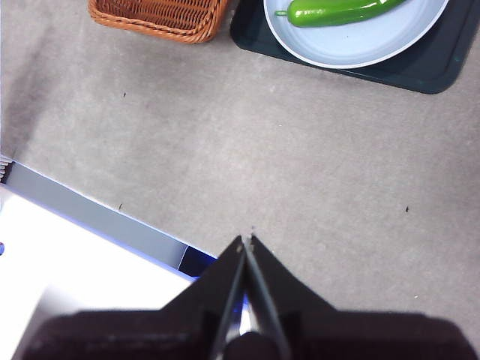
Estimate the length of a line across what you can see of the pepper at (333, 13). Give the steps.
Physical size: about 12.1 cm
Edge pixels: (275, 13), (382, 13)
Size in the image = 382 - 275 = 107 px
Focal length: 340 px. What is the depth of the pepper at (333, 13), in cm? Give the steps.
Distance = focal length * physical size / size in the image = 340 * 12.1 / 107 = 38.4 cm
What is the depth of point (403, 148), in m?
0.358
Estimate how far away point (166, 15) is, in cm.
47.4
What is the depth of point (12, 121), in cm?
54.7
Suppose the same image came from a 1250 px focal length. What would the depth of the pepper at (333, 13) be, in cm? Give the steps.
Distance = focal length * physical size / size in the image = 1250 * 12.1 / 107 = 141.4 cm
